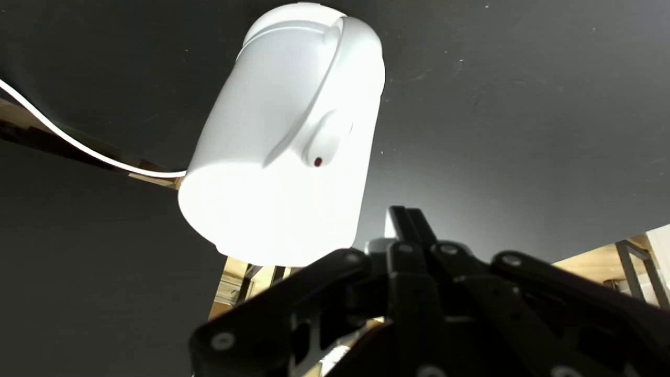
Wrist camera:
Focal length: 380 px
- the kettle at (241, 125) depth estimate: 24.7 centimetres
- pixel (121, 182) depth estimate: 80.2 centimetres
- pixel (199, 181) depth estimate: 24.8 centimetres
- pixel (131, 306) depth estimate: 70.9 centimetres
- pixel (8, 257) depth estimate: 67.1 centimetres
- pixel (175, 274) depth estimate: 76.2 centimetres
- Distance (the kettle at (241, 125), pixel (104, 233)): 64.3 centimetres
